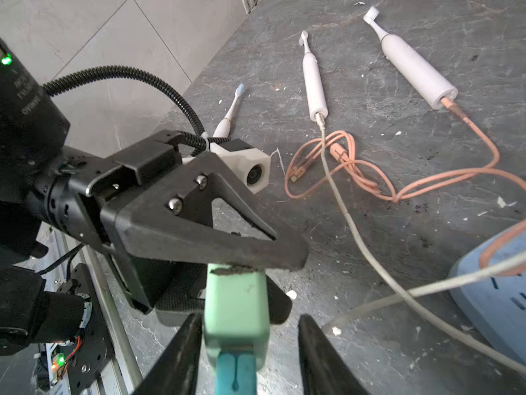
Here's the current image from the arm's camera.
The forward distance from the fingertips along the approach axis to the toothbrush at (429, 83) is two hundred sixteen millimetres.
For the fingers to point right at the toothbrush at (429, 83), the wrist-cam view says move up.
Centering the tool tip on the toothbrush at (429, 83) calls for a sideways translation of one hundred ninety-nine millimetres right.
